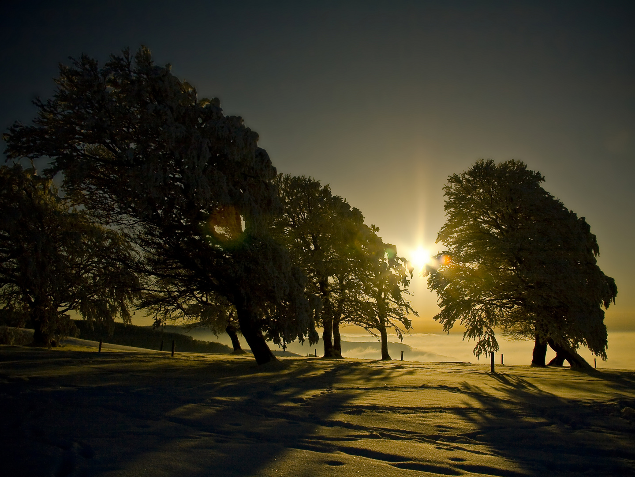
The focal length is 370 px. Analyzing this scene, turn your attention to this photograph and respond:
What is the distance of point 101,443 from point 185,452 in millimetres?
1023

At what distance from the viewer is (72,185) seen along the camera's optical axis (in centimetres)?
1277

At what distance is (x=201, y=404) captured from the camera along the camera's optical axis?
695cm

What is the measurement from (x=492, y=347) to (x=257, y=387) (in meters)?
13.9

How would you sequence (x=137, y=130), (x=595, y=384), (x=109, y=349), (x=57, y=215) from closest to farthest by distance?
(x=595, y=384) → (x=137, y=130) → (x=57, y=215) → (x=109, y=349)

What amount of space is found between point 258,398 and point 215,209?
821cm

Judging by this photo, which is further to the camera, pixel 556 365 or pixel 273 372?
pixel 556 365

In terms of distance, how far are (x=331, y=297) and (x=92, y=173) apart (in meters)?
14.3

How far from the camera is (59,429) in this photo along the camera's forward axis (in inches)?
189

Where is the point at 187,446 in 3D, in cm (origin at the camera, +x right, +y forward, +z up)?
(-150, 434, -239)

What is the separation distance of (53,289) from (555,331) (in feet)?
73.8

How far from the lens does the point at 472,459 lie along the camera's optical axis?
162 inches

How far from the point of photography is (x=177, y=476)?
11.4 ft

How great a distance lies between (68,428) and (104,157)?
11.8m

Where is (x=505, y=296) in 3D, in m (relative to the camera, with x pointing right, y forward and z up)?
(9.58, 18.49, -2.96)

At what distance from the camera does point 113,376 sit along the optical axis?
10.4 m

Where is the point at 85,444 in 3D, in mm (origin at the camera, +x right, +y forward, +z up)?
(-2594, 4265, -2305)

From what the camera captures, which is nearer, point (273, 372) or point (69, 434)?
point (69, 434)

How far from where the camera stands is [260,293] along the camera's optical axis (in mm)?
13933

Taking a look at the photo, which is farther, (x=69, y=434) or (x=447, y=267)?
(x=447, y=267)

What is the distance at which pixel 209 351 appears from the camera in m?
46.2

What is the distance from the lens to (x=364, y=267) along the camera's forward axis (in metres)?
23.1

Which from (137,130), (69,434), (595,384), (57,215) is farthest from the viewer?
(57,215)
